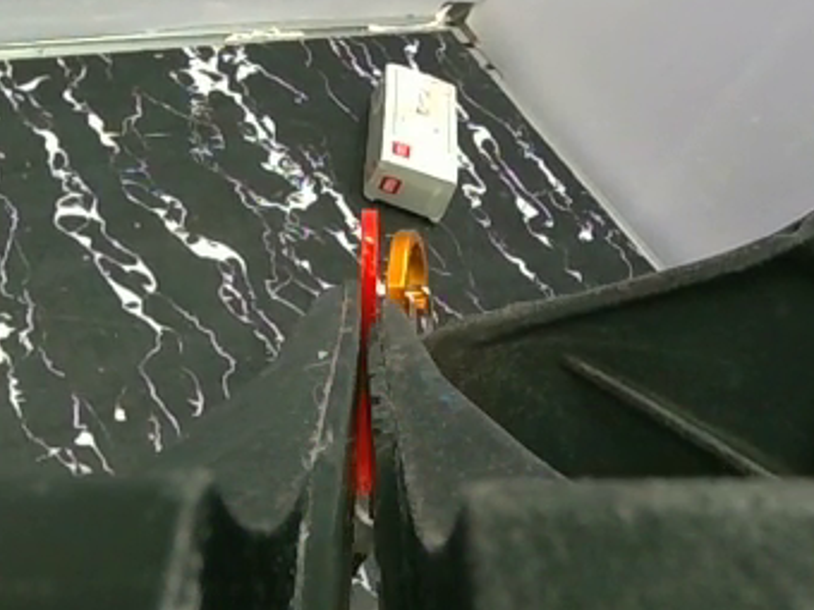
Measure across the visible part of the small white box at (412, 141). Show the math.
True span: about 6.0 cm
Edge pixels: (370, 138), (456, 145)
Span in the image = sqrt((456 - 370)^2 + (145 - 138)^2) = 86 px
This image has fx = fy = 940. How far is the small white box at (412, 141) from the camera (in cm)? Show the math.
Distance from the camera = focal length * true span / span in the image = 940 * 6.0 / 86 = 65.6 cm
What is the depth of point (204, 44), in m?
0.666
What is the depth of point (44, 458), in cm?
41.3
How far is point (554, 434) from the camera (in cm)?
17.0
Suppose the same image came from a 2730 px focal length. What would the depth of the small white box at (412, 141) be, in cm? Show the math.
Distance from the camera = focal length * true span / span in the image = 2730 * 6.0 / 86 = 190.5 cm
